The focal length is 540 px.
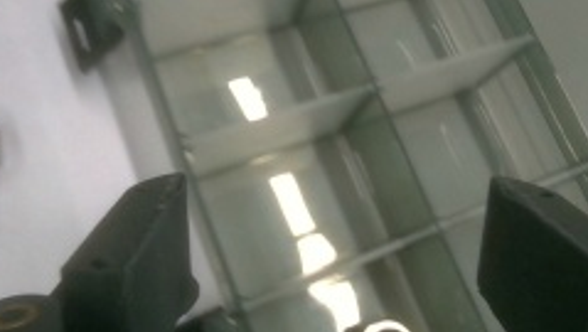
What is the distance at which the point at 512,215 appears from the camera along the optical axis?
8.9cm

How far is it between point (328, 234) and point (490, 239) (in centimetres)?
10.1

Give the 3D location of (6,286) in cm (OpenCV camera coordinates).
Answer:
(-9.2, 3.9, 16.8)

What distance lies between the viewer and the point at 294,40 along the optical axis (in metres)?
0.21

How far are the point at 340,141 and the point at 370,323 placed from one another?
0.07 m

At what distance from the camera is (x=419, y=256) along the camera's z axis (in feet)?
0.58

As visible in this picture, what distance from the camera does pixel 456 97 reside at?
220 mm

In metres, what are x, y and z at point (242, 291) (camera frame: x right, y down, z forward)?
(-0.018, 0.043, 0.182)

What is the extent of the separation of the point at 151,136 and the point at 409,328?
0.11 meters

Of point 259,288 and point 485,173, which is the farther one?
point 485,173

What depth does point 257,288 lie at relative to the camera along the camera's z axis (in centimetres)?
18.3

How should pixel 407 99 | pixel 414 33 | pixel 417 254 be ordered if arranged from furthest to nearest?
pixel 414 33 → pixel 407 99 → pixel 417 254

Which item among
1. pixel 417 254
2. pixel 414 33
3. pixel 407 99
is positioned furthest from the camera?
pixel 414 33

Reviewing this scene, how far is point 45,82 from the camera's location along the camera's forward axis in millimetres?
189

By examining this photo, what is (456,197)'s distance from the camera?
20.8cm

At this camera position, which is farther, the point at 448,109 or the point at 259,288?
the point at 448,109

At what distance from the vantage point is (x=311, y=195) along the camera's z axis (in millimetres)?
196

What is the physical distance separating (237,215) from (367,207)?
1.90 inches

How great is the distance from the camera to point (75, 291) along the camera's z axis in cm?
6.6

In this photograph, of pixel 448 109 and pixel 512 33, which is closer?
pixel 512 33

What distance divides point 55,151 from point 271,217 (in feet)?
0.26

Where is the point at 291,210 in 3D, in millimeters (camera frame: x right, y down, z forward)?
(-1, 16, 193)

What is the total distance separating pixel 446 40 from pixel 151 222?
182mm
